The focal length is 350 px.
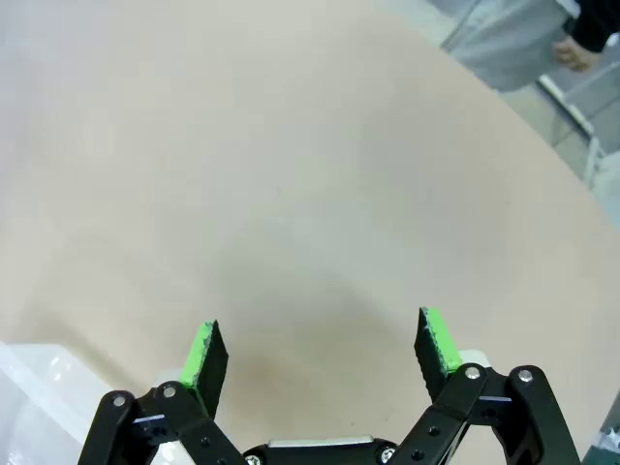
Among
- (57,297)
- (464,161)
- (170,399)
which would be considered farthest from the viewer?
(464,161)

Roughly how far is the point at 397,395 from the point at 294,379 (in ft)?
0.262

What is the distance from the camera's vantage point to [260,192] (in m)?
0.245

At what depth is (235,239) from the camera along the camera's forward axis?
0.239m

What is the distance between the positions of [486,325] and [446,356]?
0.187 m

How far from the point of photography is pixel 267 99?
253 mm

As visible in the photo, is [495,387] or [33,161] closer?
[495,387]

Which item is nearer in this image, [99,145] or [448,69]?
[99,145]

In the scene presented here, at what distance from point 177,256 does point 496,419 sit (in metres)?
0.212

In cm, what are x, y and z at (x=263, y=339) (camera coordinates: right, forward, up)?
(-3.2, 23.4, -6.9)

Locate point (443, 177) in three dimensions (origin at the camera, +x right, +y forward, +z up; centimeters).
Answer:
(10.7, 26.7, 5.0)

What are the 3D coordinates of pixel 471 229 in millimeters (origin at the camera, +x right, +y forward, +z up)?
(131, 266, 8)

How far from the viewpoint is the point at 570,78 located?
1272mm

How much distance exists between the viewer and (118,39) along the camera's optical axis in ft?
0.792

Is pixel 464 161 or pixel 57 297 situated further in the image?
pixel 464 161

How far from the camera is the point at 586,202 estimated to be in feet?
0.965

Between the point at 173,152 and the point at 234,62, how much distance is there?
0.089 m

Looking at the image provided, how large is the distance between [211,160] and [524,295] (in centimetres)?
28.2

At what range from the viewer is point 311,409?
0.763ft

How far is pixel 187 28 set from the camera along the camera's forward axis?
0.823ft

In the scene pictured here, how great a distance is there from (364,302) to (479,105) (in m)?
0.209

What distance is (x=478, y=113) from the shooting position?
0.281 metres

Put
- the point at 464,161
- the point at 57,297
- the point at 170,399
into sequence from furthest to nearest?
the point at 464,161
the point at 57,297
the point at 170,399
